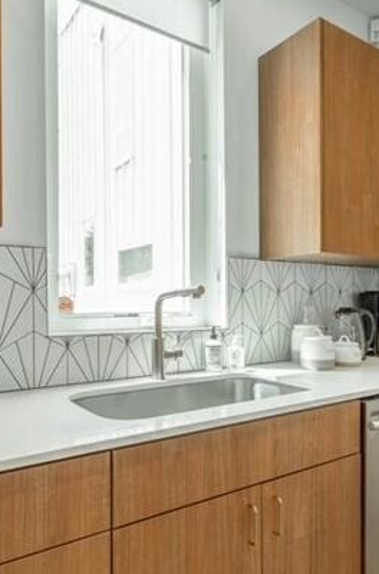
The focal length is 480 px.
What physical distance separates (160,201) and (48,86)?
1.96 feet

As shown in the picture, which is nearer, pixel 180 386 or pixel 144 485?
pixel 144 485

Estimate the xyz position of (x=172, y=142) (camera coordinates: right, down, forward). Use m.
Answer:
(-0.07, -0.61, 2.07)

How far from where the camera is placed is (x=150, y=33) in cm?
199

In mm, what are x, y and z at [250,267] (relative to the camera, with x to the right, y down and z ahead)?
(272, -84, 2110)

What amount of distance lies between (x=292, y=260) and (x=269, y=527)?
1.27 metres

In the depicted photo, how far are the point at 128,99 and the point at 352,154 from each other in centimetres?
93

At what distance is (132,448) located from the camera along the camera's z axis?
1.01m

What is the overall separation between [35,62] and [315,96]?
1029 millimetres

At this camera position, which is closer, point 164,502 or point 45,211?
point 164,502

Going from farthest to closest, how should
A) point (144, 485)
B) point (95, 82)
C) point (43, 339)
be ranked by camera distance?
1. point (95, 82)
2. point (43, 339)
3. point (144, 485)

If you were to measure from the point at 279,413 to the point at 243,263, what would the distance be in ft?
3.13

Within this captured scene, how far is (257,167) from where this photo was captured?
84.9 inches

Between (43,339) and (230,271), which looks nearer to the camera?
(43,339)

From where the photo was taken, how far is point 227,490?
115cm

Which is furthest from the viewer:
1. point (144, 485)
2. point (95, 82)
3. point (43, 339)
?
point (95, 82)

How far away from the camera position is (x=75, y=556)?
3.05ft

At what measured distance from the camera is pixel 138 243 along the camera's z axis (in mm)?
1959

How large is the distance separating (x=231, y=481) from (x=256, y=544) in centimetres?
20

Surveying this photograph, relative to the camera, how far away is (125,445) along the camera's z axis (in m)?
1.00

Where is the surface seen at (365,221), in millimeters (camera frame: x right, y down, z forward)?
(742, -274, 1991)

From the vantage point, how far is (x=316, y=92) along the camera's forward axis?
1.87 metres

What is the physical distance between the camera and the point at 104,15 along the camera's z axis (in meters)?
1.87
